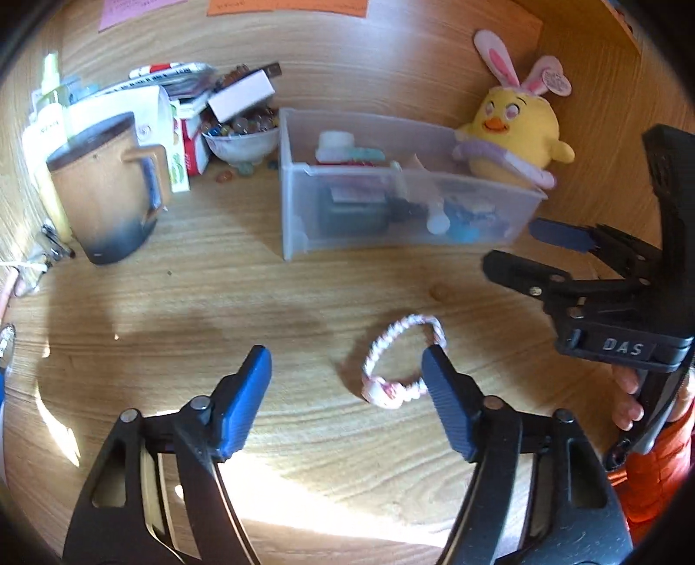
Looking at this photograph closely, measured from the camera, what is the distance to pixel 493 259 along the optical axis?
0.440 feet

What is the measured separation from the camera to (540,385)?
0.500 ft

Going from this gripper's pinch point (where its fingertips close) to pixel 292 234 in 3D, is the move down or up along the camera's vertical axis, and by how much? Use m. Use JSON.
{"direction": "up", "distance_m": 0.069}

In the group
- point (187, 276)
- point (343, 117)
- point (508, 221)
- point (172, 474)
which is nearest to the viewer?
point (172, 474)

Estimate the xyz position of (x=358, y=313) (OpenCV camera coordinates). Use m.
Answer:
(0.008, 0.022, 0.179)

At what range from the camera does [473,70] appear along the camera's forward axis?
29.8 cm

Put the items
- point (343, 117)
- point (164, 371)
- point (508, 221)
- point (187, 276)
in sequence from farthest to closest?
point (343, 117), point (508, 221), point (187, 276), point (164, 371)

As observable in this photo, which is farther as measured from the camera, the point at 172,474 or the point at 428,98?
the point at 428,98

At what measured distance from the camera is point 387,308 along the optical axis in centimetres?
18.5

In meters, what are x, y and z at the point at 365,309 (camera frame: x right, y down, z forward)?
(0.013, 0.019, 0.182)

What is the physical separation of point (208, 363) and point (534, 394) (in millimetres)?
223

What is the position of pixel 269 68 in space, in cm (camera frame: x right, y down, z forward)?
(-9.4, -26.0, 24.0)

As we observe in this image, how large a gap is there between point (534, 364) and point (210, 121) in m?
0.404

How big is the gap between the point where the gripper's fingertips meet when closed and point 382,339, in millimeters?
39

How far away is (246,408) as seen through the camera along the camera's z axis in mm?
79

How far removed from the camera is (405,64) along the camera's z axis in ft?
0.955

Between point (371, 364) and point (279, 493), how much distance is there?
0.092 m

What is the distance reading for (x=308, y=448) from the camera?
0.385 ft

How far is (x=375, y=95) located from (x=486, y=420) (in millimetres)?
411

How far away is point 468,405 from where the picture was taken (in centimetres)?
7.1

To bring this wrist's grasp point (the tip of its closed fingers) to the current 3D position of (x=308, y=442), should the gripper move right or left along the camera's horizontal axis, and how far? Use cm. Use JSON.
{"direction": "left", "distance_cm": 2.0}

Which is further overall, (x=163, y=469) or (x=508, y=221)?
(x=508, y=221)

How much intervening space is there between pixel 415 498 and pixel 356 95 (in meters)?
0.443

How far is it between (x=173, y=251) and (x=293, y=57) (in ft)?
0.957

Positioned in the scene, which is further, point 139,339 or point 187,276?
point 187,276

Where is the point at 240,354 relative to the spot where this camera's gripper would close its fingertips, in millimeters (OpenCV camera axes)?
(-64, 9, 17)

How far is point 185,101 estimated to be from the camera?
0.190 metres
